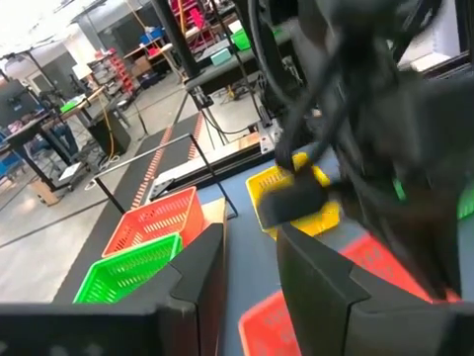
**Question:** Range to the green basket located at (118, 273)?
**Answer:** Estimated at 47.5 centimeters.

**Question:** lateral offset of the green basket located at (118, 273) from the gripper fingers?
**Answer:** 16.5 centimeters to the left to line up with the green basket located at (118, 273).

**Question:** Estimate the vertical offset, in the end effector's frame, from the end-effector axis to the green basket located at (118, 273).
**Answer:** 23.6 centimeters down.

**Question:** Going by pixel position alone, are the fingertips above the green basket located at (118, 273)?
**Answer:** Yes.

